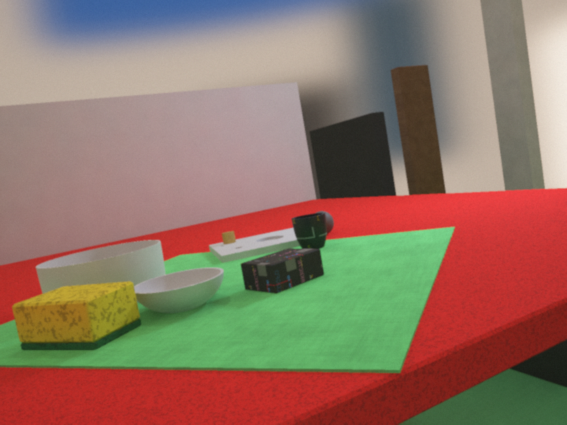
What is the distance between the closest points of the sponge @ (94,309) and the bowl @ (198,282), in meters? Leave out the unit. 0.006
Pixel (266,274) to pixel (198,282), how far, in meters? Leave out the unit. 0.067
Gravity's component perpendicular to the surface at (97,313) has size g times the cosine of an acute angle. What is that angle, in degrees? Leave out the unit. 90
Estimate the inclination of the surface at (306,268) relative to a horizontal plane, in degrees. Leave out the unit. 90
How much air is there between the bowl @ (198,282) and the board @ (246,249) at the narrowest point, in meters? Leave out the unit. 0.168
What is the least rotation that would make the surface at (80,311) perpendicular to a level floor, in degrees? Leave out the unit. 0
